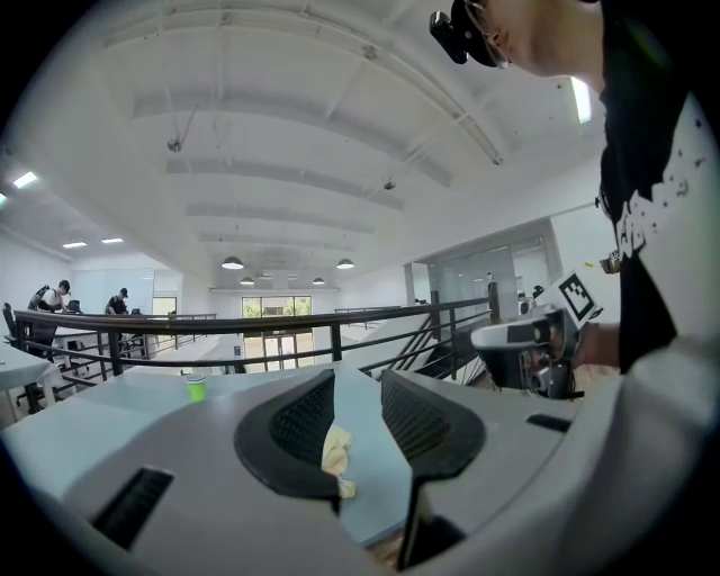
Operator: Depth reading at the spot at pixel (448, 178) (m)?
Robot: 3.16 m
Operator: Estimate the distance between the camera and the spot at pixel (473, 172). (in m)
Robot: 2.75 m
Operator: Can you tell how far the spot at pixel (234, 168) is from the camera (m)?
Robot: 2.49 m
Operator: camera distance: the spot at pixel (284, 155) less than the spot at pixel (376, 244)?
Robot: yes
